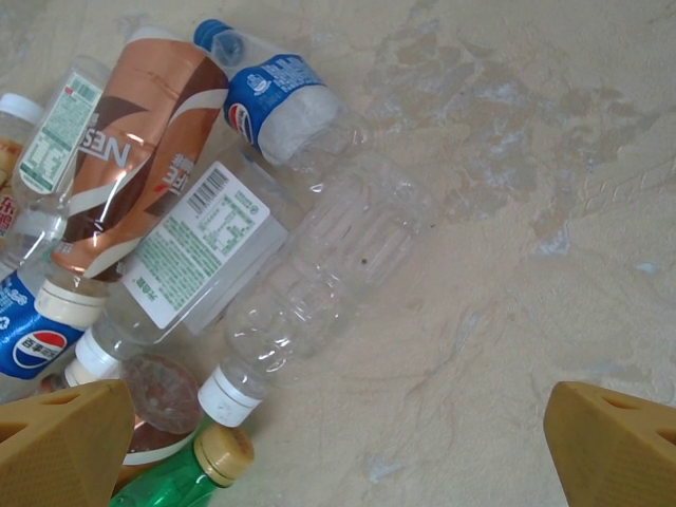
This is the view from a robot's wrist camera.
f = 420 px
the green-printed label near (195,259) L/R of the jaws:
left
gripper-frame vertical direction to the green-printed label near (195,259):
down
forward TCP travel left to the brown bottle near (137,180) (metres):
0.138
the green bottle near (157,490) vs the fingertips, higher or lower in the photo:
lower
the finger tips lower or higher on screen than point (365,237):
lower
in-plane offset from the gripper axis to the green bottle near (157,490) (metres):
left 0.091, then down 0.128
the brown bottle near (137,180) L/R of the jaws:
left
